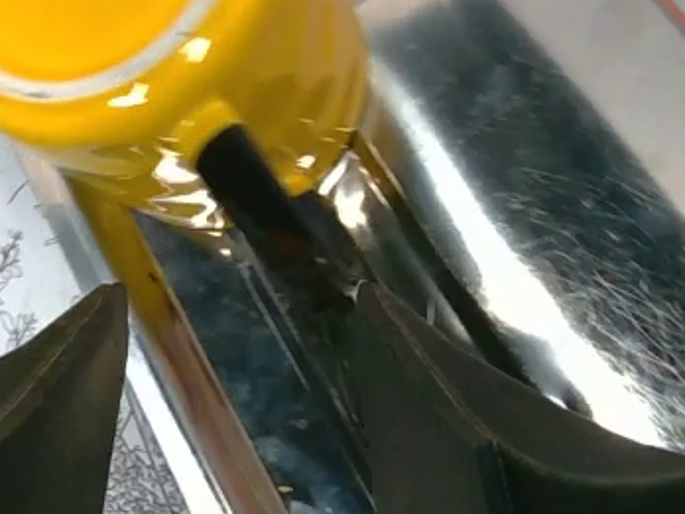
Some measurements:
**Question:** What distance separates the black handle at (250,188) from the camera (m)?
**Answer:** It's roughly 0.151 m from the lens.

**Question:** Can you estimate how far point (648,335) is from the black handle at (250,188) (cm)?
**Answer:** Roughly 10.7 cm in a straight line.

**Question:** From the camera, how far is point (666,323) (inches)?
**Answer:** It's 7.7 in away.

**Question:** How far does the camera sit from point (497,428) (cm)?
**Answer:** It's about 8.3 cm away.

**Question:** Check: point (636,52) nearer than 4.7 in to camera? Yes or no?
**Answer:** No

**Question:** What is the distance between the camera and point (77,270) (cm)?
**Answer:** Close to 21.6 cm.

